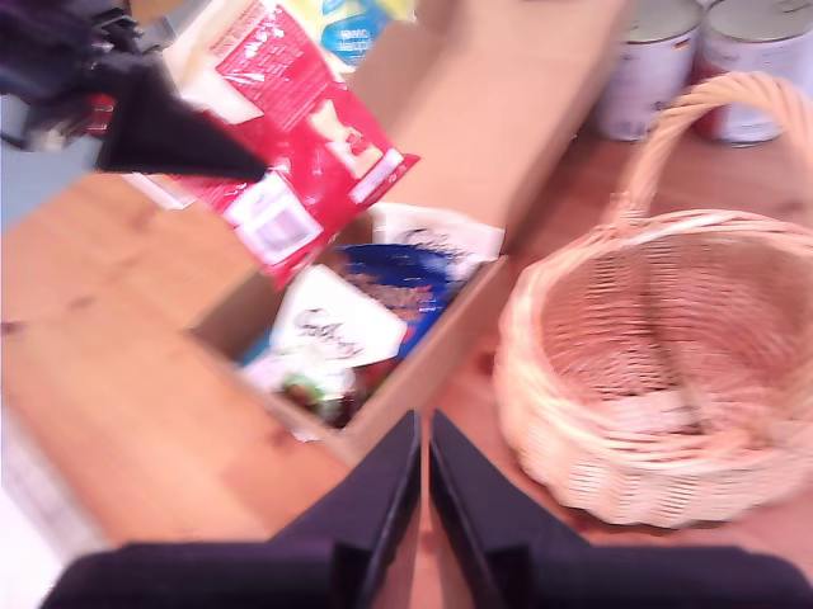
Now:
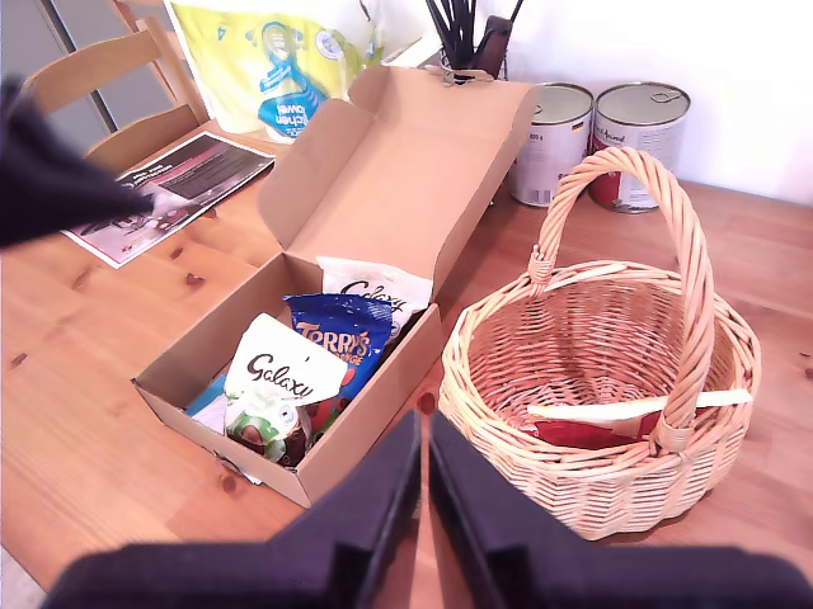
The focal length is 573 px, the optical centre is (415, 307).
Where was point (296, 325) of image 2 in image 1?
[354, 277]
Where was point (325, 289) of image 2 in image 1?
[386, 238]
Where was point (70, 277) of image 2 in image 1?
[130, 219]
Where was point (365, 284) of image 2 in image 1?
[428, 232]
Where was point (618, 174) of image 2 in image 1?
[732, 104]
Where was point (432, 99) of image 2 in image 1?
[507, 16]
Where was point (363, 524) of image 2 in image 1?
on the gripper
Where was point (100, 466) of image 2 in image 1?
[155, 414]
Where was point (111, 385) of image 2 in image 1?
[167, 332]
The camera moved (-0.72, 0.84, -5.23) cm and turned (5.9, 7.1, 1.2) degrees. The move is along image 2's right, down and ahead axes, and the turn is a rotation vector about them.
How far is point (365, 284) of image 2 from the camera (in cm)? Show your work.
Same point in image 1: (428, 232)
Lens distortion: small
Corrected for the turn = (428, 232) rotated by (-5.9, -7.1, -1.2) degrees = (356, 292)
Shift in x = 356 - 365 = -9 px, too small to triangulate
Depth ≈ 55.8 cm
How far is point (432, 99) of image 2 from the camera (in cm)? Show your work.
Same point in image 1: (507, 16)
Lens distortion: small
Corrected for the turn = (507, 16) rotated by (-5.9, -7.1, -1.2) degrees = (428, 89)
Shift in y = 89 - 99 = -10 px
Pixels from centre = 89 - 307 = -218 px
Depth = (focal length × move down - pixels from centre × move ahead) / shift = (573 × 0.84 - (-218) × (-5.23)) / (-10) = (481.32 - 1140.14) / (-10) = -658.82 / (-10) = 65.9 cm
